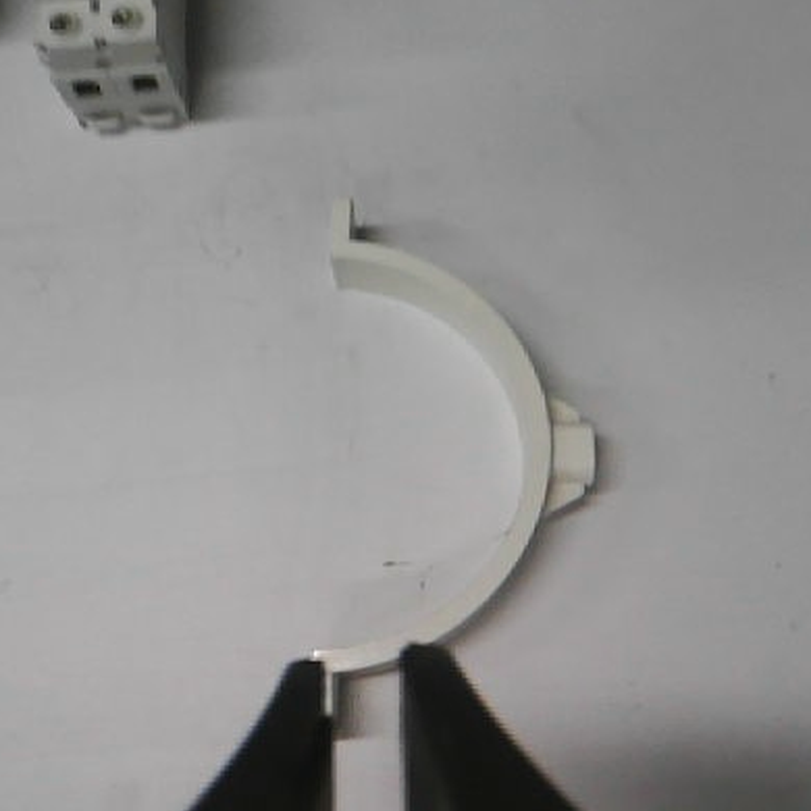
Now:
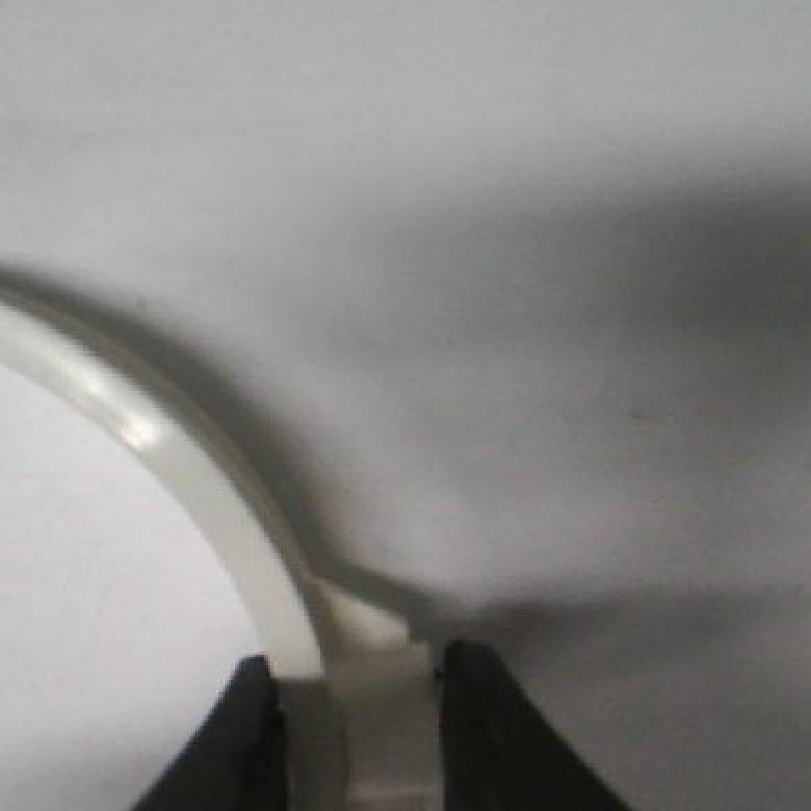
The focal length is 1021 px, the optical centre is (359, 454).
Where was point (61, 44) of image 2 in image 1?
[421, 192]
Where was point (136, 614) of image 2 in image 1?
[437, 421]
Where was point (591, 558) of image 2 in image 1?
[654, 403]
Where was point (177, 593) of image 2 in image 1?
[457, 412]
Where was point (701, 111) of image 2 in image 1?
[694, 221]
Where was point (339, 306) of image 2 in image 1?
[536, 292]
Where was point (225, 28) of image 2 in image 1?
[489, 188]
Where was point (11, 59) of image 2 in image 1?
[400, 197]
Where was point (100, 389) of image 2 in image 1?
[451, 284]
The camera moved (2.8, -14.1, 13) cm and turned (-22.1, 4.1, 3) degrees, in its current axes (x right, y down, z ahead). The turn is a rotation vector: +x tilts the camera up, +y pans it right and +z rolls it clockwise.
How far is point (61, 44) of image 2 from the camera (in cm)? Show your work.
Same point in image 1: (421, 192)
Lens distortion: small
With the camera's turn undone = (421, 192) rotated by (22.1, -4.1, -3) degrees = (324, -302)
Shift in y = -302 − 44 = -346 px
Pixels from centre = -302 − 454 = -756 px
Depth = (focal length × move down − pixels from centre × move ahead) / shift = (1021 × (-14.1) − (-756) × 13) / (-346) = (-14396.1 − (-9828)) / (-346) = -4568.1 / (-346) = 13.2 cm
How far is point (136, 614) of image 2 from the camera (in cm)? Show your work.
Same point in image 1: (437, 421)
Lens distortion: small
With the camera's turn undone = (437, 421) rotated by (22.1, -4.1, -3) degrees = (354, -1)
Shift in y = -1 − 614 = -615 px
Pixels from centre = -1 − 454 = -455 px
Depth = (focal length × move down − pixels from centre × move ahead) / shift = (1021 × (-14.1) − (-455) × 13) / (-615) = (-14396.1 − (-5915)) / (-615) = -8481.1 / (-615) = 13.8 cm
